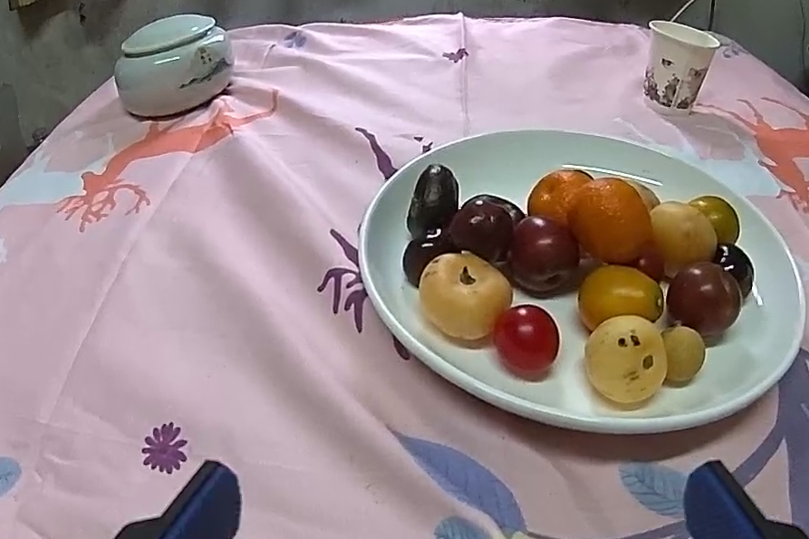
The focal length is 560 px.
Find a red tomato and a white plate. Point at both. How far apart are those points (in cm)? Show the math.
Red tomato: at (528, 338), depth ≈ 25.3 cm
White plate: at (759, 346), depth ≈ 26.9 cm
Difference in the image plane ≈ 13.0 cm
Depth difference = 26.9 - 25.3 = 1.6 cm
Straight-line distance = sqrt(difference in the image plane^2 + depth difference^2) = sqrt(13.0^2 + 1.6^2) = 13.1 cm
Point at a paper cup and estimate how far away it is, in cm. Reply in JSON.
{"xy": [684, 52], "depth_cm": 45.1}
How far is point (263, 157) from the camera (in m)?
0.413
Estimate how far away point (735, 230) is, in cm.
31.3
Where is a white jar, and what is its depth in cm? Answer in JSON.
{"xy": [176, 63], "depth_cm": 47.2}
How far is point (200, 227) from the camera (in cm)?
35.5
